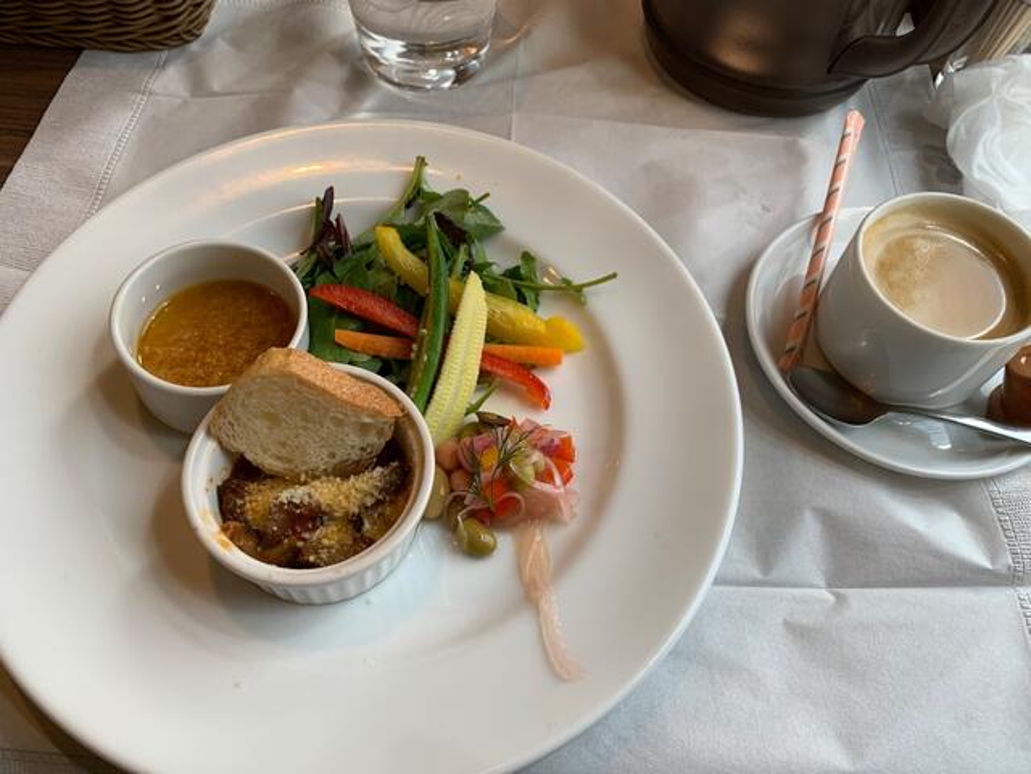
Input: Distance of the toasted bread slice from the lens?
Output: 18.2in.
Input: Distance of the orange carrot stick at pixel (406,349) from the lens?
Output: 20.7in.
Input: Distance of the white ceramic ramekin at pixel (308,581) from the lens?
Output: 17.3in.
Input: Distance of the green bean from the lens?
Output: 20.4in.
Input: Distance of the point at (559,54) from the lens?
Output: 26.6in.
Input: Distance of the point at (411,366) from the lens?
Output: 20.4in.
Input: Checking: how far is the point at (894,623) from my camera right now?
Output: 19.2in.
